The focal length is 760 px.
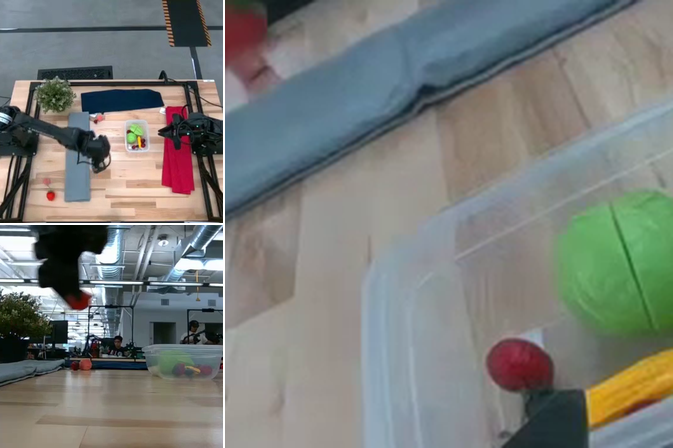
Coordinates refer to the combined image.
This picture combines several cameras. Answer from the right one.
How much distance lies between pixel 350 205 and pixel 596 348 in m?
0.202

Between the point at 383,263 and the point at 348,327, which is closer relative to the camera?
the point at 383,263

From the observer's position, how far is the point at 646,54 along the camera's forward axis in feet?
1.261

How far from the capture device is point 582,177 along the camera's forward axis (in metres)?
0.264

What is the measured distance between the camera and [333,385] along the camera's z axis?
32.1 cm

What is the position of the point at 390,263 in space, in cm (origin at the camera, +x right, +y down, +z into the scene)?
(-1.9, 1.4, 26.6)

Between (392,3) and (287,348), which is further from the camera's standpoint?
(392,3)

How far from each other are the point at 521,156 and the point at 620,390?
0.173 m

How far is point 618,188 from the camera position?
0.265m

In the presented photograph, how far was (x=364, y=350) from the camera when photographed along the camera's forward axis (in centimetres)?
23.8

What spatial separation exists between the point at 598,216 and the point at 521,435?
0.163 metres

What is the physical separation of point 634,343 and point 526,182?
67mm

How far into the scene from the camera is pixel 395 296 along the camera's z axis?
25.9 centimetres

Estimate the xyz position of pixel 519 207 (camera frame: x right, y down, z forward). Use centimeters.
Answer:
(2.6, -0.6, 26.8)

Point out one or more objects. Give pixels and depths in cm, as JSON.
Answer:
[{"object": "small dark red cherry", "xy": [516, 362], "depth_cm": 24.4}]

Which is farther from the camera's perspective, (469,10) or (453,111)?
(469,10)

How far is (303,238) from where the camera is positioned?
0.423 meters

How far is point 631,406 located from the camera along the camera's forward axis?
21.9 cm
